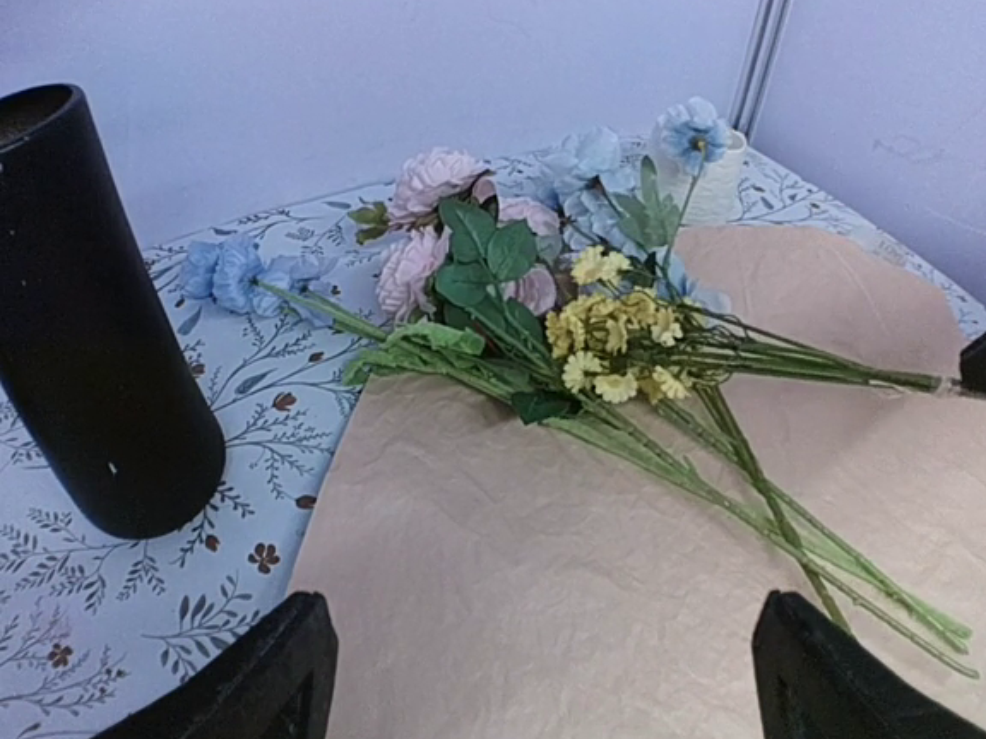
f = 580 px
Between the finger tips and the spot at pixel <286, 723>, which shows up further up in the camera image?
In the camera image, the finger tips appear further up.
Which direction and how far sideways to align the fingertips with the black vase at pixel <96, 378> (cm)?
Should be 17.8 centimetres left.
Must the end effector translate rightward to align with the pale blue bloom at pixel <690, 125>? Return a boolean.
True
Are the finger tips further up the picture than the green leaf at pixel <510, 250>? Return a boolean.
False.
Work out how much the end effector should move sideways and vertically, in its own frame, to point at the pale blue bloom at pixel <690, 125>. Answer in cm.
It's 11.5 centimetres right and 5.0 centimetres up in the gripper's frame.
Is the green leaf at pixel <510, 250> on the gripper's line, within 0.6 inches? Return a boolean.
False
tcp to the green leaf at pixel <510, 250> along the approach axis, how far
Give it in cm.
28.4 centimetres or so.
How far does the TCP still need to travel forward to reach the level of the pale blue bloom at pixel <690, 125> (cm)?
Roughly 39.8 centimetres.
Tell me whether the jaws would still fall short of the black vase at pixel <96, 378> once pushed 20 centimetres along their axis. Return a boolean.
False
